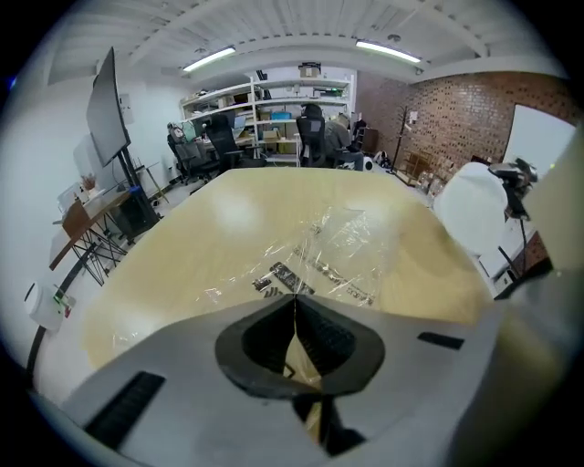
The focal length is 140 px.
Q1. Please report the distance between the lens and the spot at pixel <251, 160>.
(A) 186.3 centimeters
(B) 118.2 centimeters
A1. A

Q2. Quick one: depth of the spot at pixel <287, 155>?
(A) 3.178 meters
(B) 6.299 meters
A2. A

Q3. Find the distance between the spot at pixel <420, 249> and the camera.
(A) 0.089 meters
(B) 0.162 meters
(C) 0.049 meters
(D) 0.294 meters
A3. B

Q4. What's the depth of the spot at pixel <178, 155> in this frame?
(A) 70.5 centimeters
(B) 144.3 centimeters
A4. B

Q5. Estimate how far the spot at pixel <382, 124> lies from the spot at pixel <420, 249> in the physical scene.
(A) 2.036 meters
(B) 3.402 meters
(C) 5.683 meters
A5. C

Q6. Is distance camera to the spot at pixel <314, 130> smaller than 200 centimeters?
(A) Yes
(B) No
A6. A

